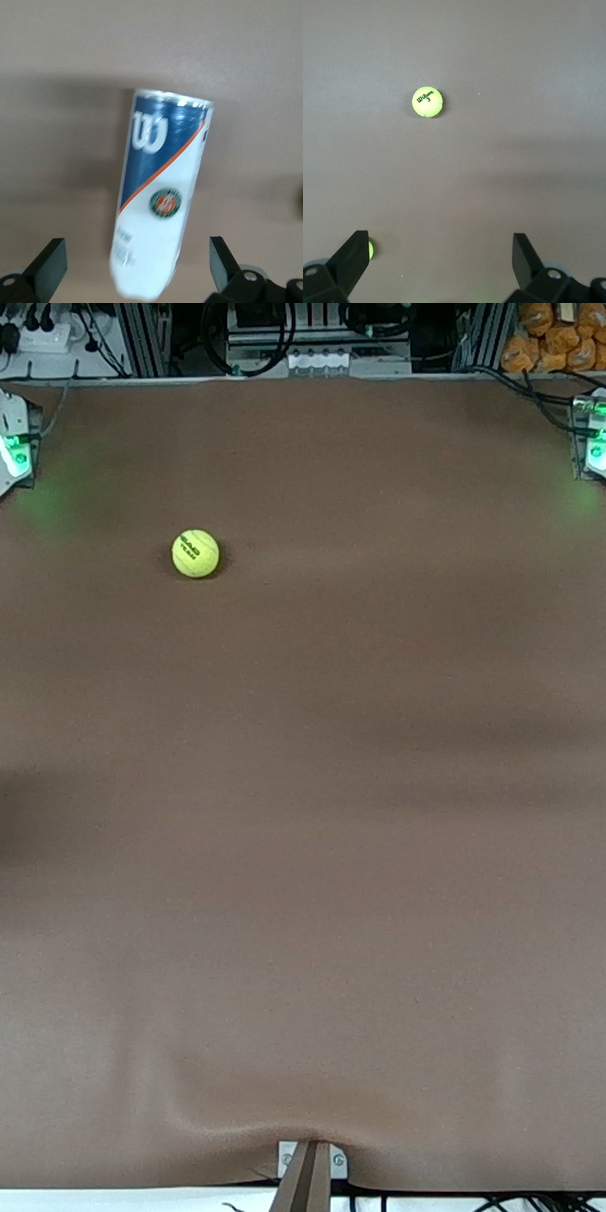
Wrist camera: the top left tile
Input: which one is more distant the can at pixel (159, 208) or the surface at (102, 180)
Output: The surface at (102, 180).
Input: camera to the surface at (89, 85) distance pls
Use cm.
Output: 26.3 centimetres.
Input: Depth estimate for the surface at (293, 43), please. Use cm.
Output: 25.1 centimetres.
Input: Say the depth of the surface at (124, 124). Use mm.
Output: 274 millimetres.
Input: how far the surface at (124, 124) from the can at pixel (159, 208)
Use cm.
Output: 10.4 centimetres.
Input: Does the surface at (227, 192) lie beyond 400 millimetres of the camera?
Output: No.
